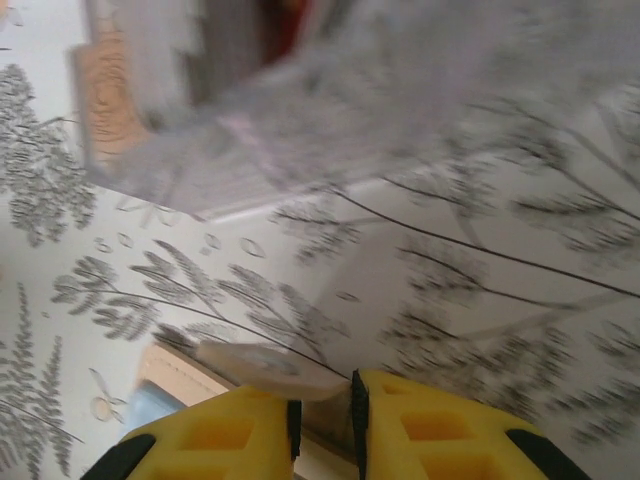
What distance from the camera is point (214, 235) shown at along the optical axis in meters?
0.110

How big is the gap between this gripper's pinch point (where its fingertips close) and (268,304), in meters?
0.026

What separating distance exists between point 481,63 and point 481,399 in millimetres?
71

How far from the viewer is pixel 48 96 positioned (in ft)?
0.451

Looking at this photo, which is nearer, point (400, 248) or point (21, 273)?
point (400, 248)

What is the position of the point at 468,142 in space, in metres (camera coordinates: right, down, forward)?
(0.031, -0.021, 0.083)

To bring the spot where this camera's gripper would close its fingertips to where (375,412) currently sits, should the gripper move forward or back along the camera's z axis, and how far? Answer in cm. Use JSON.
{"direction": "back", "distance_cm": 2.3}

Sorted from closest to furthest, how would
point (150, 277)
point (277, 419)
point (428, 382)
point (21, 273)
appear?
1. point (277, 419)
2. point (428, 382)
3. point (150, 277)
4. point (21, 273)

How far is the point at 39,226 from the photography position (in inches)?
5.53

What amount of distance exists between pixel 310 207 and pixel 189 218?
3.9cm

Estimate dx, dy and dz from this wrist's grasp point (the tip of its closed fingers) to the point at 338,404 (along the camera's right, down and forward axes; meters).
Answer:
(0.003, 0.005, 0.003)

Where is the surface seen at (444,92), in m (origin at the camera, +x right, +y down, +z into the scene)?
(0.026, -0.032, 0.085)

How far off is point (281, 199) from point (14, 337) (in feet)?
0.415

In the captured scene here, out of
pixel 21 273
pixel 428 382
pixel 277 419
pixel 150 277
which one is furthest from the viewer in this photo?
pixel 21 273

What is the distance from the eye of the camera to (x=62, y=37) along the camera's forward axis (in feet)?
0.438

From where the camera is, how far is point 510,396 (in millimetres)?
81

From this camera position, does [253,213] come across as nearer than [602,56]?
No

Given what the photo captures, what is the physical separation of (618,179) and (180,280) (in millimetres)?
109

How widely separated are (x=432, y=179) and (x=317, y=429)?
0.223 feet

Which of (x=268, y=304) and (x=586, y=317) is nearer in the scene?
(x=586, y=317)

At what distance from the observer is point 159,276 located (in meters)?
0.118

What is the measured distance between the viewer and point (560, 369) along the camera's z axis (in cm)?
7.8

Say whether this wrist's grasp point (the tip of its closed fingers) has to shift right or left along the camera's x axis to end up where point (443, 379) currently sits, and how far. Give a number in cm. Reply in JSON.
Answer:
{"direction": "right", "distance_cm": 2.6}

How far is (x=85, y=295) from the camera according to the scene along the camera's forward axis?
0.132m

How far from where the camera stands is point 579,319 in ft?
0.250

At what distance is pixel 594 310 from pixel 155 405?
118 mm

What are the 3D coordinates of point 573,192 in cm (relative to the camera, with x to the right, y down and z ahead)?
(4.9, -0.9, 7.6)
